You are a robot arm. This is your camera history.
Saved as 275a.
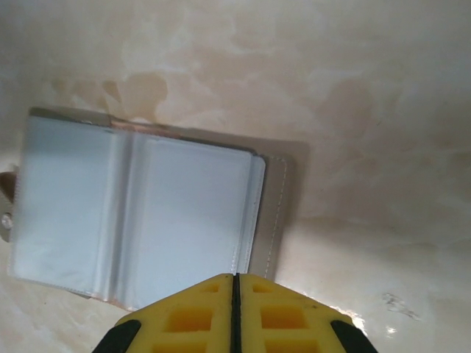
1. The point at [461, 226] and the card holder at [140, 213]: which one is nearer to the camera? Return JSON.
{"answer": "point at [461, 226]"}
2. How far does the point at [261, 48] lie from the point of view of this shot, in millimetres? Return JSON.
{"answer_mm": 131}
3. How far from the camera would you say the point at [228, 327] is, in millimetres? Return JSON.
{"answer_mm": 62}
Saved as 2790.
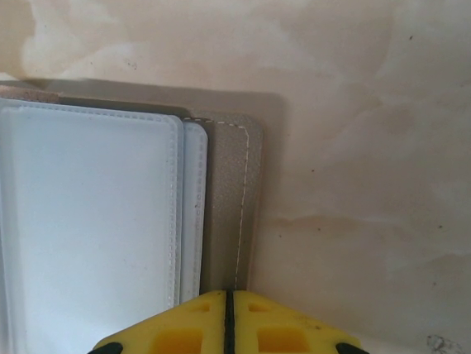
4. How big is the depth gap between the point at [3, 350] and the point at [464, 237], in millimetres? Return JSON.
{"answer_mm": 35}
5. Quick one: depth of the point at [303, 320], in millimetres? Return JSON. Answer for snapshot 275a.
{"answer_mm": 65}
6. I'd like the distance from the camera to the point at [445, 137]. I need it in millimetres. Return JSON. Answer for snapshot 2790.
{"answer_mm": 75}
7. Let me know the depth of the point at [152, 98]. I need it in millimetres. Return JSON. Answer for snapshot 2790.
{"answer_mm": 89}
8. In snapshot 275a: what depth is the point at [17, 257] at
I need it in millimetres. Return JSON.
{"answer_mm": 174}
